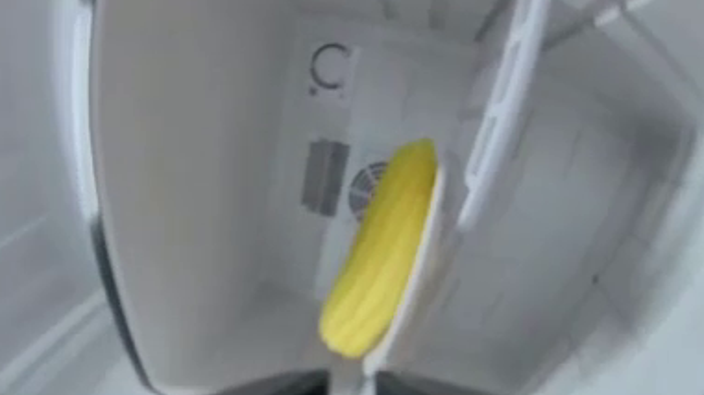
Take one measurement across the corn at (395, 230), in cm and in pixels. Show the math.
True span ~ 15.0 cm
Endpoints: (340, 356), (434, 143)
Span in pixels = sqrt((434 - 340)**2 + (356 - 143)**2) = 233 px
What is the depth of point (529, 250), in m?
0.28
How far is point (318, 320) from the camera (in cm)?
35.8
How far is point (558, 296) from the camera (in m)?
0.29
